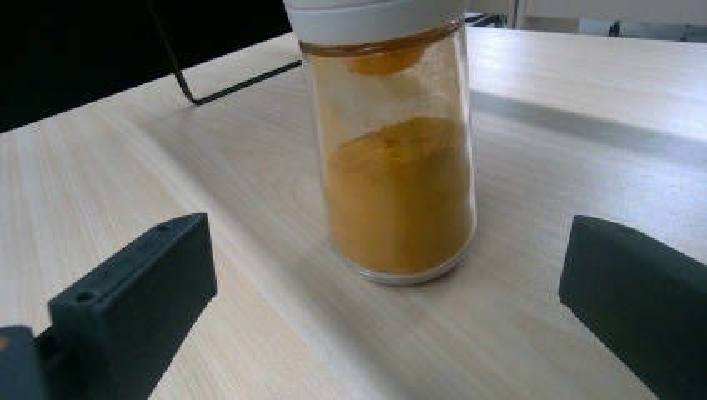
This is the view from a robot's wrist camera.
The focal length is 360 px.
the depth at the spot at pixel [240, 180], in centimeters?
22.6 centimeters
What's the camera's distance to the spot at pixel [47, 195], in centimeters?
25.1 centimeters
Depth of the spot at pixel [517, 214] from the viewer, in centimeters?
16.7 centimeters
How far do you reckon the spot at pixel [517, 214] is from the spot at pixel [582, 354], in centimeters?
6.7 centimeters
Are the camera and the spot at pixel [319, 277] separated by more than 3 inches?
yes
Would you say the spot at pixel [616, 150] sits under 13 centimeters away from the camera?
no
